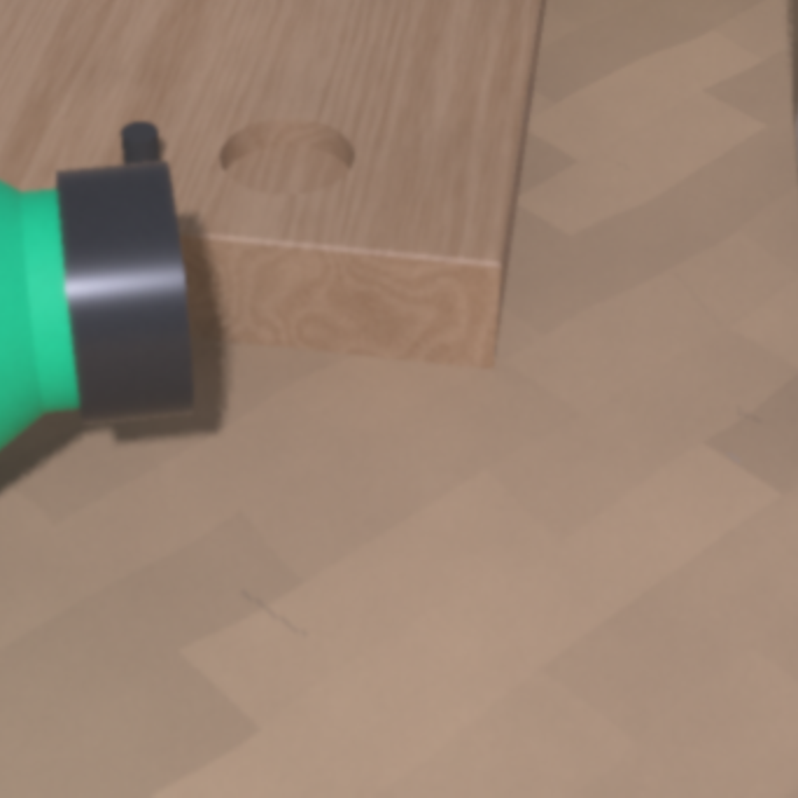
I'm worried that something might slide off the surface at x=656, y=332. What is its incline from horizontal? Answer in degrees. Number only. 0
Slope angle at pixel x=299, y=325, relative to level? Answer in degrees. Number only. 90
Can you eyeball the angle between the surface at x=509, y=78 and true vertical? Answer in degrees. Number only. 90
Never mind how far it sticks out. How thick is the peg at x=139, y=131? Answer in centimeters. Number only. 0.5
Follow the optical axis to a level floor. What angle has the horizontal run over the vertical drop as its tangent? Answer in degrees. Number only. 48
